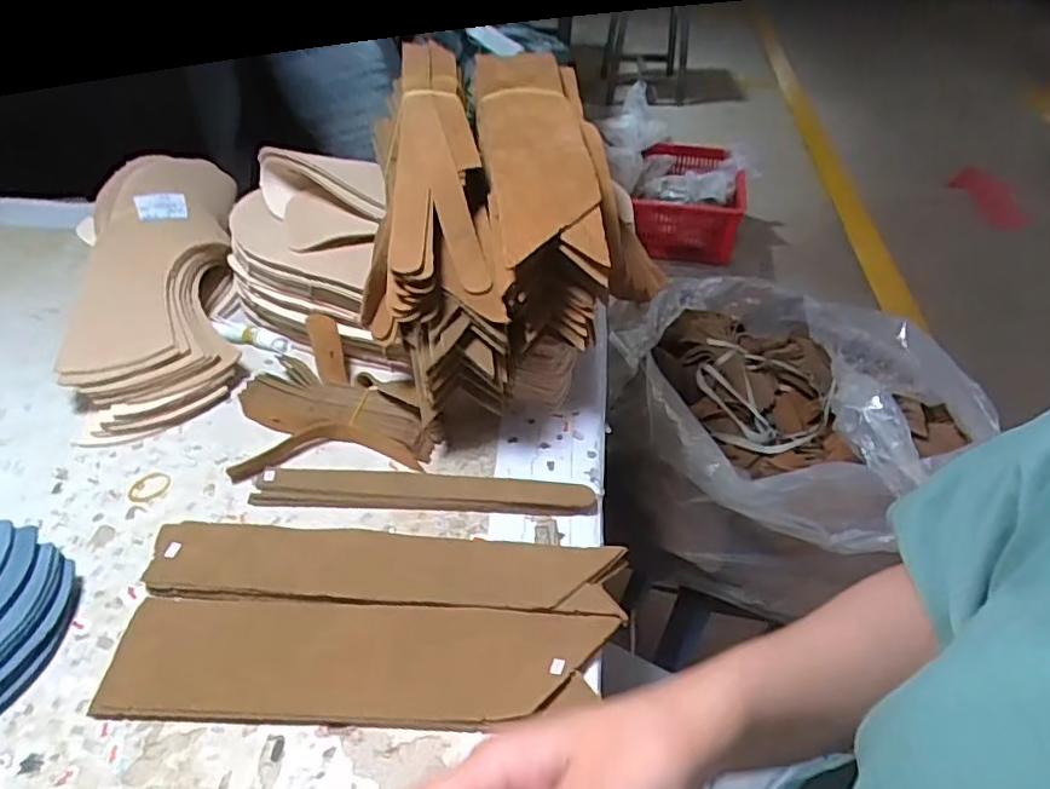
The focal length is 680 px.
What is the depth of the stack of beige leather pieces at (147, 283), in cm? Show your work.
Opposite edges: (139, 157), (145, 437)
Actual size: about 20.3 cm
Apparent size = sqrt((145 - 139)^2 + (437 - 157)^2) = 280 px
Distance from the camera = focal length * actual size / apparent size = 680 * 20.3 / 280 = 49.3 cm
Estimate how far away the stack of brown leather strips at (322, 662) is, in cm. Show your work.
Opposite edges: (115, 652), (582, 669)
Actual size: about 22.4 cm
Apparent size = sqrt((582 - 115)^2 + (669 - 652)^2) = 467 px
Distance from the camera = focal length * actual size / apparent size = 680 * 22.4 / 467 = 32.6 cm
